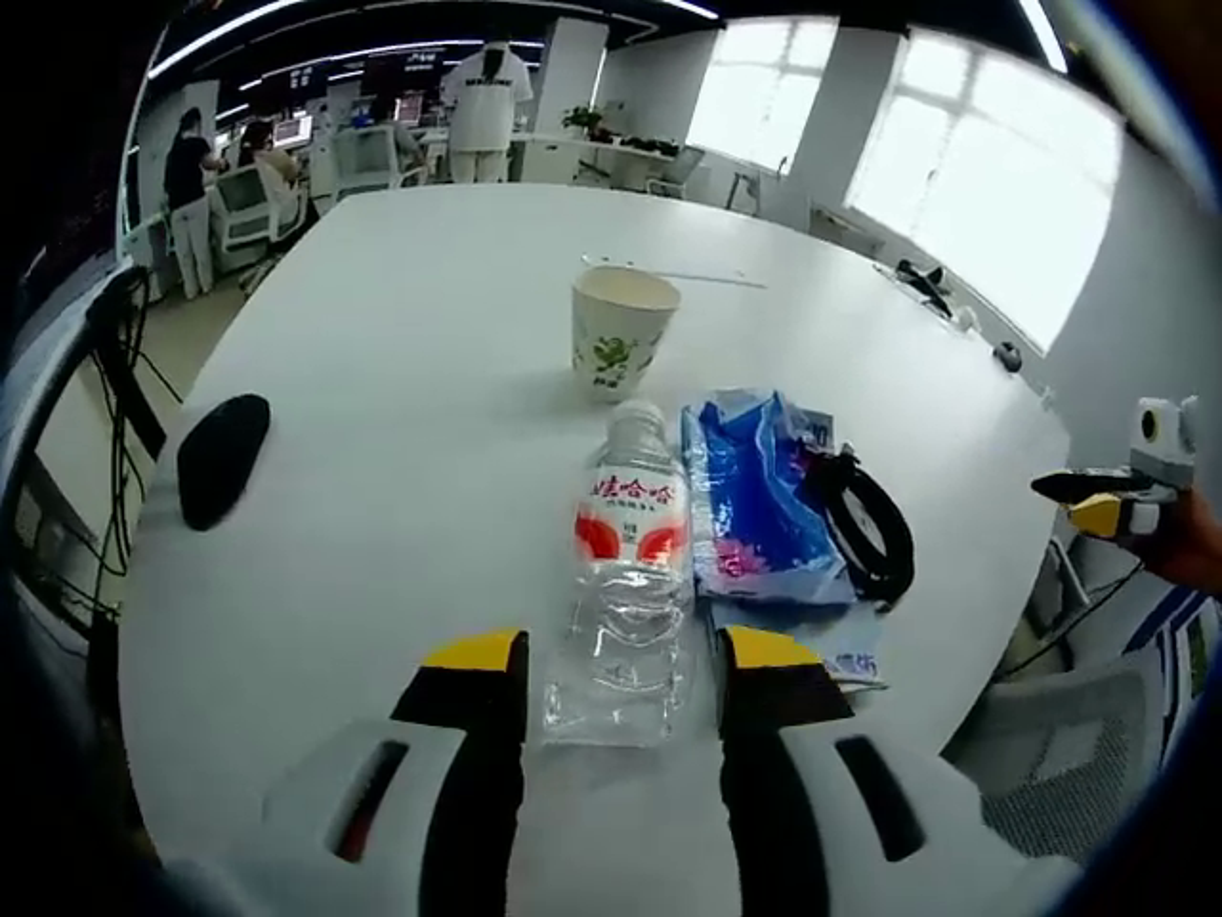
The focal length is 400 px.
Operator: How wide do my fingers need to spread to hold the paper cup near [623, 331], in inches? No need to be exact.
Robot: ~2 in
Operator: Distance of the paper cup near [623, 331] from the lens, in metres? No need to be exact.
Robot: ~0.24 m
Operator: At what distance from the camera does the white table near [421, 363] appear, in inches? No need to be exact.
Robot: ~11 in
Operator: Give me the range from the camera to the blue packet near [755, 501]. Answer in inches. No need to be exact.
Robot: ~8 in
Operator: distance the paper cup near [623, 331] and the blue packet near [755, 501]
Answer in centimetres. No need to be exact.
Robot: ~13 cm
